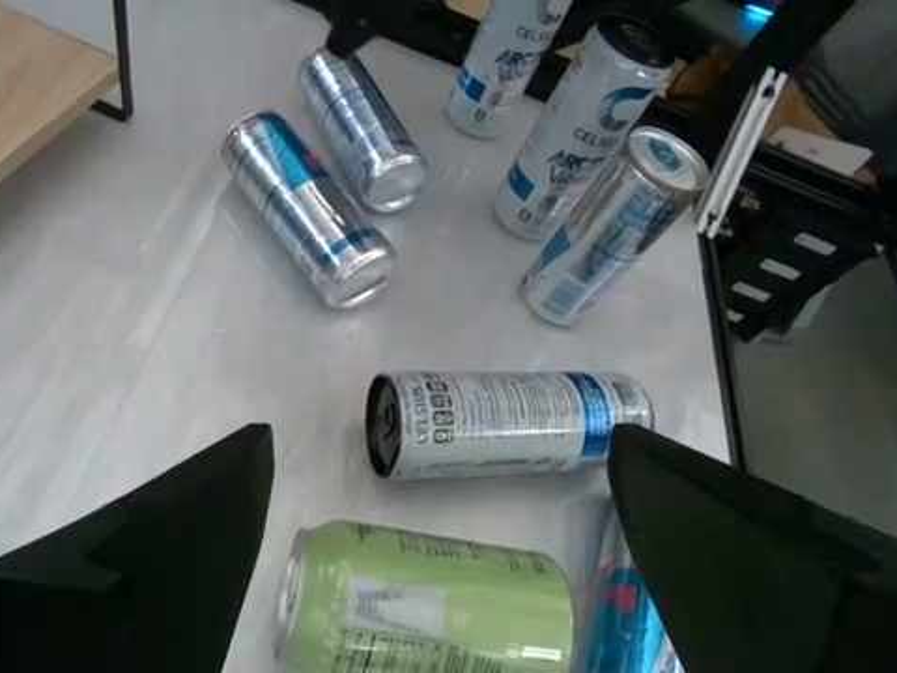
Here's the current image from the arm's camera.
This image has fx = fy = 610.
Which way along the image's horizontal axis does the silver-blue can at (344, 253) need to go to meet the blue-tabbed can at (626, 645)? Reply with left or right.
right

which way does the silver-blue can at (344, 253) move in the image to get to the blue-tabbed can at (626, 645), up or down?
down

